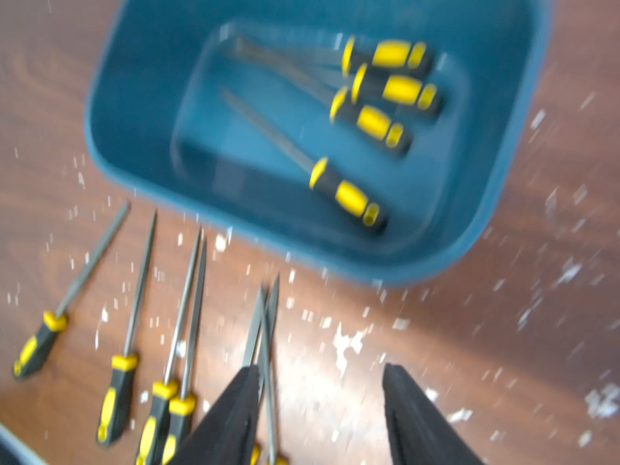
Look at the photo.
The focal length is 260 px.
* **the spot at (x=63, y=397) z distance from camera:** 9 in
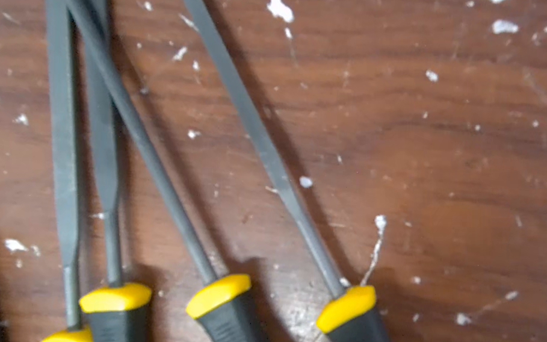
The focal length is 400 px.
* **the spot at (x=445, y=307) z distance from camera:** 4 in
